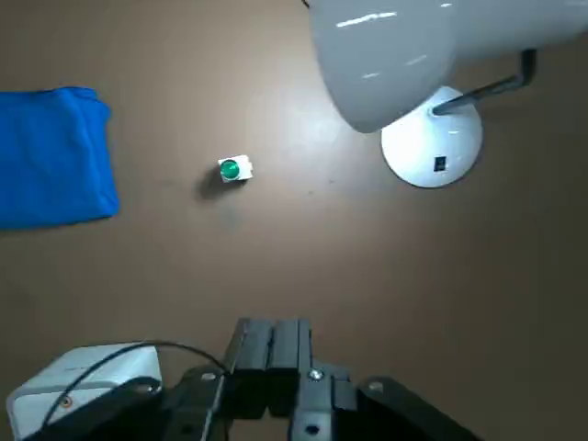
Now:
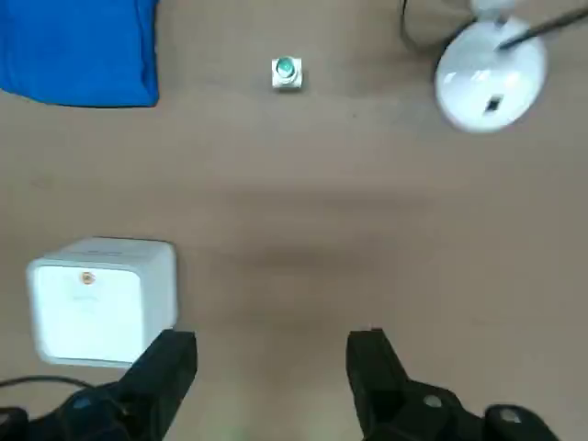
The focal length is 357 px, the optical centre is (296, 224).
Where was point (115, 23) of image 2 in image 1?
[69, 150]
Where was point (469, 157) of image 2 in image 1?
[428, 216]
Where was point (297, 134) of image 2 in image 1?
[257, 221]
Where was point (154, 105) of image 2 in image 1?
[116, 214]
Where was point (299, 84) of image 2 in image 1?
[249, 176]
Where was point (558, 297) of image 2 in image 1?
[548, 338]
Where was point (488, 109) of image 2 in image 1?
[436, 169]
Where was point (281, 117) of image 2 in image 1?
[239, 207]
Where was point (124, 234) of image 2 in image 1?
[105, 340]
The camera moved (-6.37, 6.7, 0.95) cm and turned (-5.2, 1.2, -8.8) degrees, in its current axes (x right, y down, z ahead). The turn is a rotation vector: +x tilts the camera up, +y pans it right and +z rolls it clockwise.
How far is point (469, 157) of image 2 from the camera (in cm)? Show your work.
In image 1: (428, 216)
Lens distortion: small
Without the rotation = (428, 216) rotated by (5.2, -1.2, 8.8) degrees = (422, 203)
Disparity in x = 422 − 469 = -47 px
Pixels from centre = 422 − 296 = 126 px
Depth = (focal length × move right − pixels from centre × move ahead) ÷ disparity = (357 × (-6.37) − 126 × 0.95) ÷ (-47) = (-2274.09 − 119.7) ÷ (-47) = -2393.79 ÷ (-47) = 50.9 cm
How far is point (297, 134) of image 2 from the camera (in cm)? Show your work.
In image 1: (257, 221)
Lens distortion: small
Without the rotation = (257, 221) rotated by (5.2, -1.2, 8.8) degrees = (253, 182)
Disparity in y = 182 − 134 = 48 px
Pixels from centre = 182 − 224 = -42 px
Depth = (focal length × move down − pixels from centre × move ahead) ÷ disparity = (357 × 6.7 − (-42) × 0.95) ÷ 48 = (2391.9 − (-39.9)) ÷ 48 = 2431.8 ÷ 48 = 50.7 cm
